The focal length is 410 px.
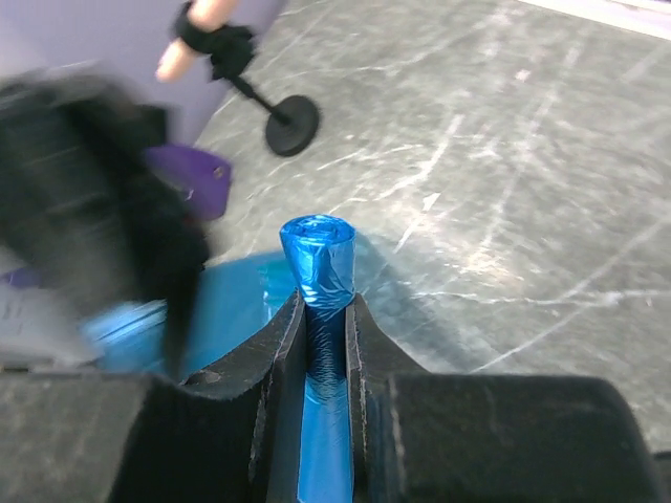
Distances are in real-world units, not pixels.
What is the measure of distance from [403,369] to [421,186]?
1.630 ft

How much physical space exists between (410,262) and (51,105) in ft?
1.458

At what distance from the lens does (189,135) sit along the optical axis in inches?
33.31

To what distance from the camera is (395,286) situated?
1.773 ft

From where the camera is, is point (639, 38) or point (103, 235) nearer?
point (103, 235)

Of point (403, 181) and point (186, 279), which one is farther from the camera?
point (403, 181)

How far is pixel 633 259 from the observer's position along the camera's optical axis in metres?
0.418

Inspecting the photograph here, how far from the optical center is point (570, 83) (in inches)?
19.34

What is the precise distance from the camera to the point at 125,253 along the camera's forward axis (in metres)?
0.151

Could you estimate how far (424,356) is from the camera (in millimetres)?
500

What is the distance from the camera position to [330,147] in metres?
0.652

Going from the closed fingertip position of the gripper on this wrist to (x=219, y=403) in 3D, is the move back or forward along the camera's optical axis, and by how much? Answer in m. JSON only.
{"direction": "back", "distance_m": 0.105}

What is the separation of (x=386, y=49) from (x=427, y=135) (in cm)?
17.8

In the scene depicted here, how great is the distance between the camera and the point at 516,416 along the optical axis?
1.24 inches

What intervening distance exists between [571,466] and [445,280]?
0.494 metres

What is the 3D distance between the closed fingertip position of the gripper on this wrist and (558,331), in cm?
37.7

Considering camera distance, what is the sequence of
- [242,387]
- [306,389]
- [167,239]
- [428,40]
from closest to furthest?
[242,387] < [306,389] < [167,239] < [428,40]

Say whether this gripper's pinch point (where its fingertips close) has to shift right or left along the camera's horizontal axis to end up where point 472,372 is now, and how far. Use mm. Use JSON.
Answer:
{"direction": "right", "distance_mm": 153}

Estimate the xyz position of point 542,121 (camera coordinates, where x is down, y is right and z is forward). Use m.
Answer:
(-0.156, 0.242, 0.498)

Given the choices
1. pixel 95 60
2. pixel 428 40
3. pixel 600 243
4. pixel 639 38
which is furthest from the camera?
pixel 95 60

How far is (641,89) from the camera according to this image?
45.2 centimetres

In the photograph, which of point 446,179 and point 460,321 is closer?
point 460,321

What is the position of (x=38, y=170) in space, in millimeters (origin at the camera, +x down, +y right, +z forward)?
(-26, -102, 136)

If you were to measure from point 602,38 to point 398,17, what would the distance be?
296 millimetres

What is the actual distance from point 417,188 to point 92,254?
0.466 m

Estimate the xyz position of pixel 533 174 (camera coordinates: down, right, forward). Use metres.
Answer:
(-0.089, 0.226, 0.488)

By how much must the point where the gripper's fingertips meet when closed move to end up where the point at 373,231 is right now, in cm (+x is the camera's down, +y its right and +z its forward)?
(-4.4, 4.8, 42.7)
